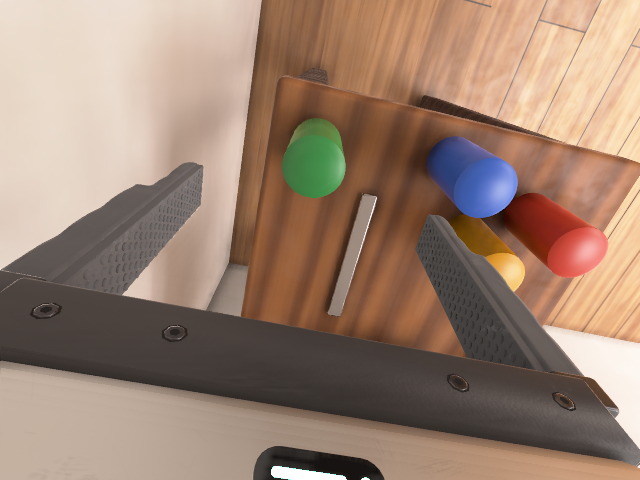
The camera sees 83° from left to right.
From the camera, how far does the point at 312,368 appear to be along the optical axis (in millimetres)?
70

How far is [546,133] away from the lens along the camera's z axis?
1.118 meters

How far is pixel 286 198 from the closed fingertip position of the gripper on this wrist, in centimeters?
19.9

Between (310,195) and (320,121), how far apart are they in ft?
0.291

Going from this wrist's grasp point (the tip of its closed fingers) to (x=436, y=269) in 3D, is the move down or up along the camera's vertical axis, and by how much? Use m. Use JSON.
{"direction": "down", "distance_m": 0.033}

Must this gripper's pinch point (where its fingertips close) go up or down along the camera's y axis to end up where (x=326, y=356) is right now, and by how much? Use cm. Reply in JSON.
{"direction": "down", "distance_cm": 4.2}

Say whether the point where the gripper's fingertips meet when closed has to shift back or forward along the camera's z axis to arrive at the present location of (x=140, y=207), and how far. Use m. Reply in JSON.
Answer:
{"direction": "back", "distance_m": 0.072}

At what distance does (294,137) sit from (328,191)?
0.055 metres

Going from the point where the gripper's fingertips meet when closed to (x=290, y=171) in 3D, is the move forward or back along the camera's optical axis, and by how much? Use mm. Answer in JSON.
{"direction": "forward", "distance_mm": 83}

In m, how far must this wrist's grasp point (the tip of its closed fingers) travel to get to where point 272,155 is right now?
0.193

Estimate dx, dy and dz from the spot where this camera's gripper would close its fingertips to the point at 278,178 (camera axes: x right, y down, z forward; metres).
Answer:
(-0.042, -0.049, 0.184)

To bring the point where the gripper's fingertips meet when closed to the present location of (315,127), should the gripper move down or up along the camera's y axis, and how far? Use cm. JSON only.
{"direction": "up", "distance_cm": 8.0}

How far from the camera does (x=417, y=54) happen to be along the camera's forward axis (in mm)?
1026

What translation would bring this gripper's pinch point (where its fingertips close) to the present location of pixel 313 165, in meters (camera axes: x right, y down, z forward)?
(-0.002, -0.042, 0.080)

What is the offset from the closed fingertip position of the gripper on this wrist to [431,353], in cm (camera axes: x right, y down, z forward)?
(2.8, 4.4, -12.6)

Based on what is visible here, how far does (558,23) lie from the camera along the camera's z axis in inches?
38.84

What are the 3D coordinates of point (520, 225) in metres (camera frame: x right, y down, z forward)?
(0.208, -0.015, 0.372)

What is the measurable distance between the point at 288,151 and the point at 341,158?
0.043 meters

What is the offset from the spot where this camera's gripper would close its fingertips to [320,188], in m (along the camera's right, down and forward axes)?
(0.003, -0.025, 0.089)

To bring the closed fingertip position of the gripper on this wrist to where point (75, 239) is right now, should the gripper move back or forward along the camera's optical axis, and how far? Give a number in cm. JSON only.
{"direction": "back", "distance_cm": 9.9}
